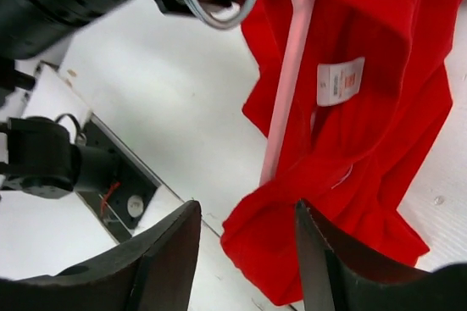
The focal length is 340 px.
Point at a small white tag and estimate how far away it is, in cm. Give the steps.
Location: (338, 80)
Endpoints: (317, 86), (361, 78)
Span in pixels = sqrt((361 - 317)^2 + (86 - 78)^2) = 45 px
Physical span: about 2.5 cm
Distance from the camera = focal length * physical span / span in pixels = 340 * 2.5 / 45 = 18.9 cm
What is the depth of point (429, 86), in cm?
27.3
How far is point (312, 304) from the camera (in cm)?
9.6
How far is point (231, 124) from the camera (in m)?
0.395
